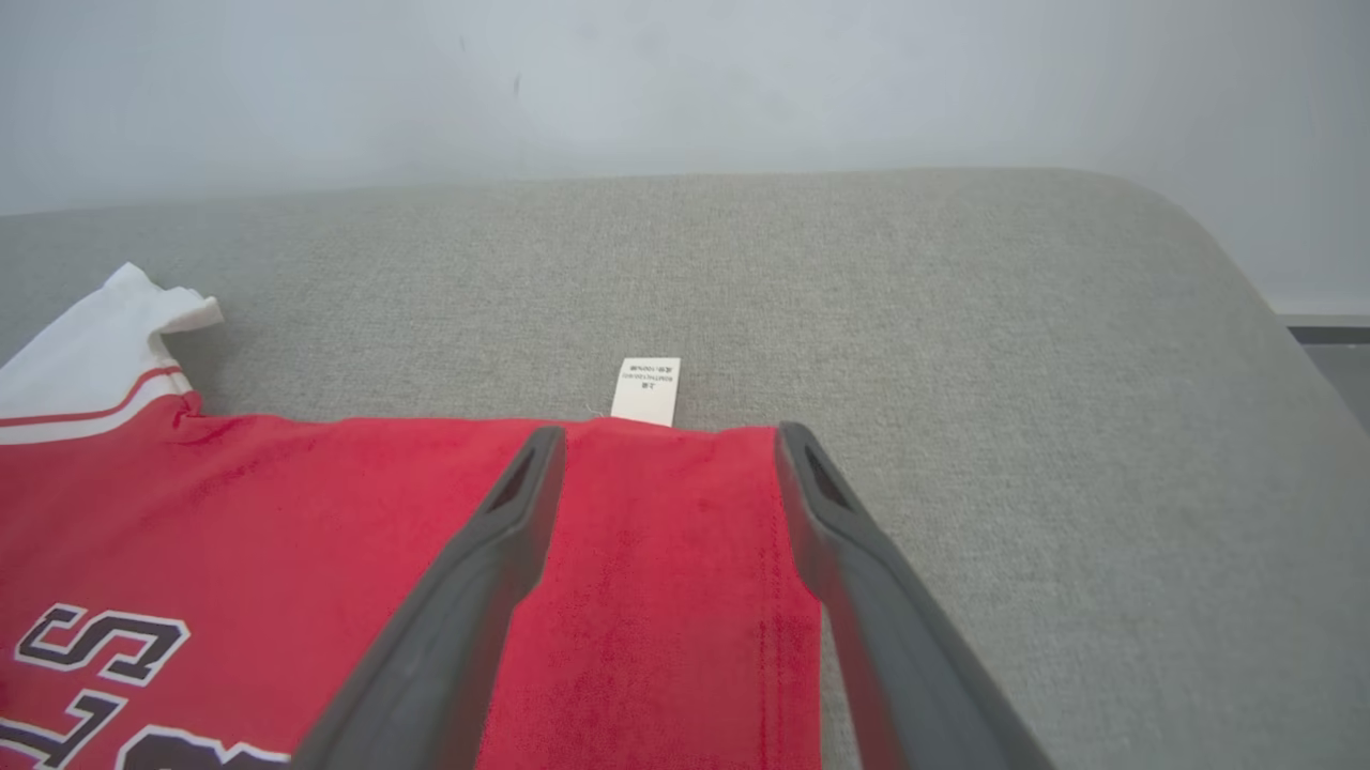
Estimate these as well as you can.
Q1. How wide does the hand have to open to take the white care tag, in m?
A1. 0.028 m.

